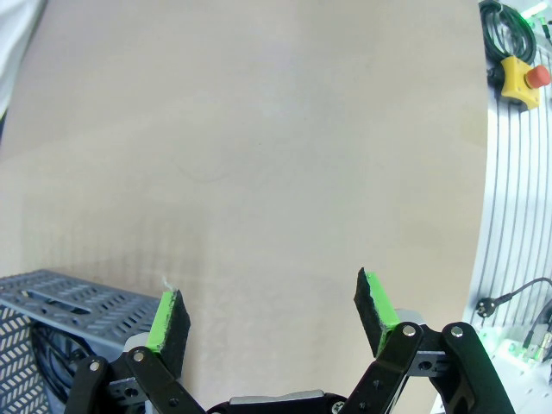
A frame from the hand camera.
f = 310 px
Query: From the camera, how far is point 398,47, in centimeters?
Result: I'd say 29.3 centimeters.
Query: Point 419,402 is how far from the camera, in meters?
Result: I'd say 0.307 meters.
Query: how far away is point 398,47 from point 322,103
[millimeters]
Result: Roughly 115 millimeters.
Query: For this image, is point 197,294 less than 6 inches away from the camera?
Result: no
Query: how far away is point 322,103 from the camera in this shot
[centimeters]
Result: Close to 29.3 centimeters.
